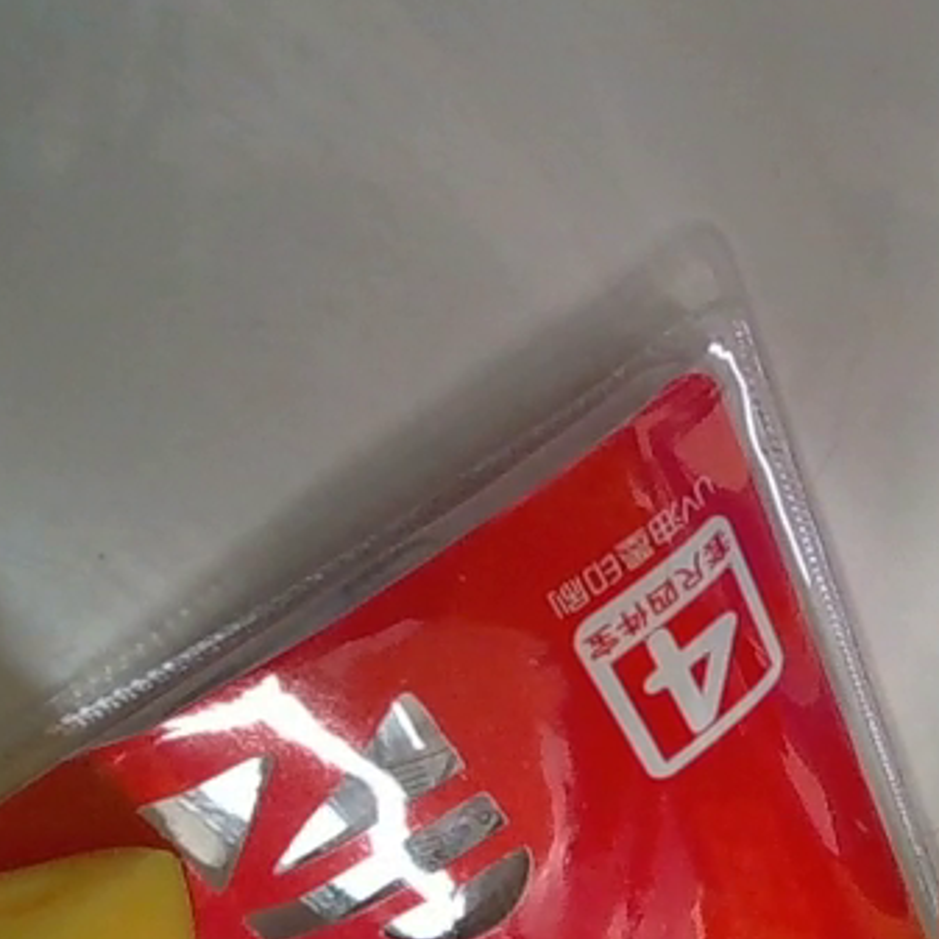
approach-axis distance from fingertips to the red packet at (530, 840): 0.5 centimeters
end effector lateral offset to the red packet at (530, 840): 0.2 centimeters to the left
